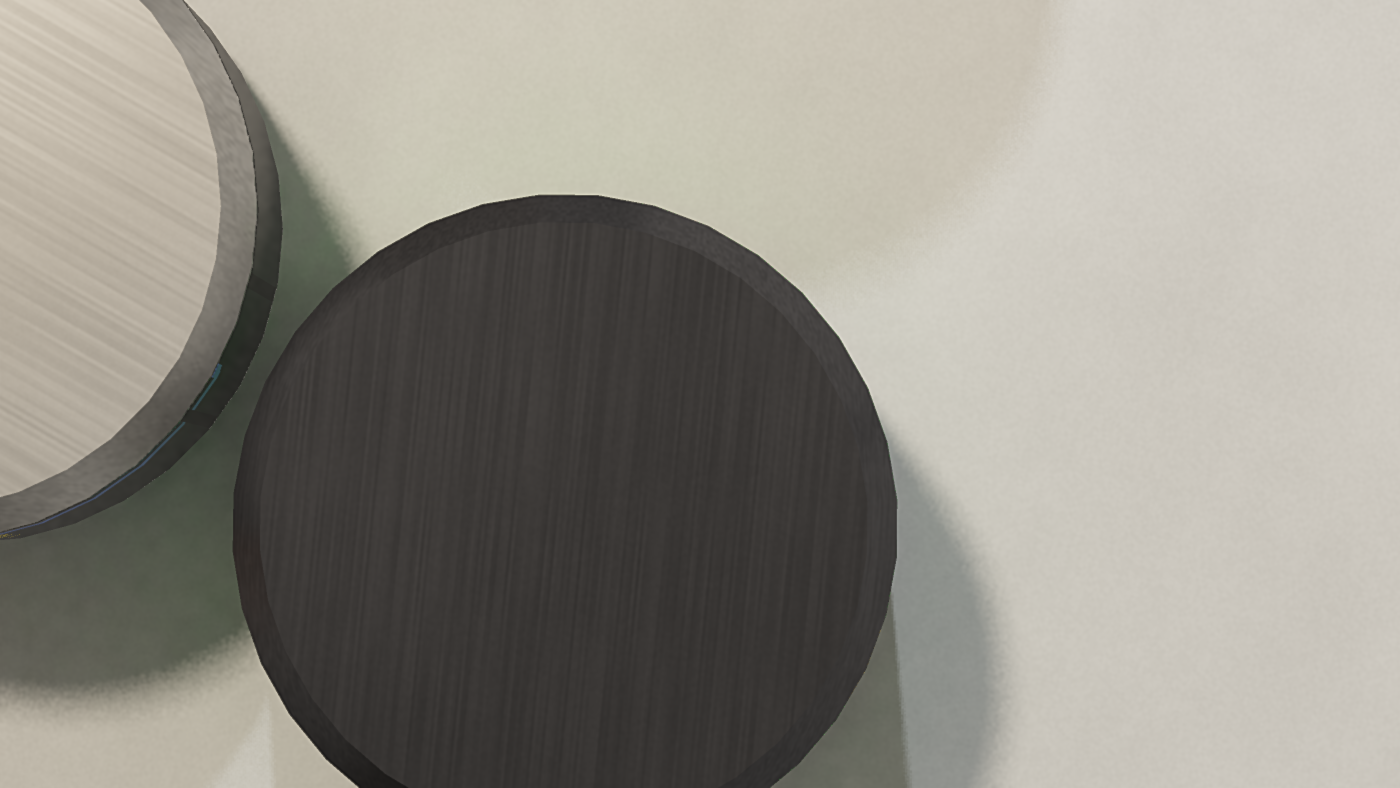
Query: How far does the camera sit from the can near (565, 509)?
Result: 41.4cm.
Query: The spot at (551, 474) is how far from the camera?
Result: 41.5cm.
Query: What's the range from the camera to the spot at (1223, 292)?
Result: 45.1cm.
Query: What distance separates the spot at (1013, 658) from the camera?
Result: 44.9cm.
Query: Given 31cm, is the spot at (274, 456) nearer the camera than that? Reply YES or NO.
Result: NO.
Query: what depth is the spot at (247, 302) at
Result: 42.3cm.
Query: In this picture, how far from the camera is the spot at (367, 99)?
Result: 45.2cm.
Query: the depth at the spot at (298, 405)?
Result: 41.5cm.
